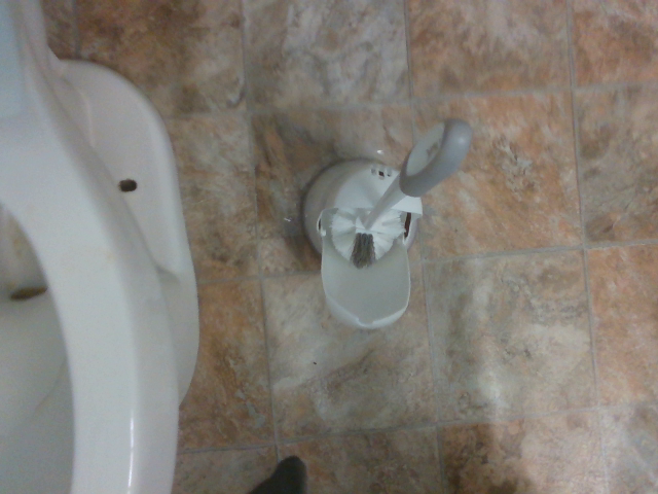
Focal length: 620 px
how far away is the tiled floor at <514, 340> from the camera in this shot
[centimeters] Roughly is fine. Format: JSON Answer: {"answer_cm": 75}
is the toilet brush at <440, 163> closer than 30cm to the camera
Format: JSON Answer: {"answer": false}
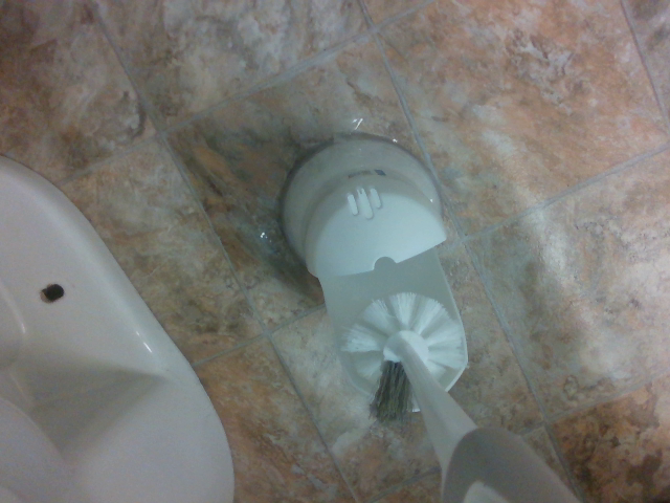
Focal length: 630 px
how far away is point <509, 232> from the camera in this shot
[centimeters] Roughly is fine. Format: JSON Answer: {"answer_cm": 56}
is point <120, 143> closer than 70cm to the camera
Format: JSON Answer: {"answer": true}
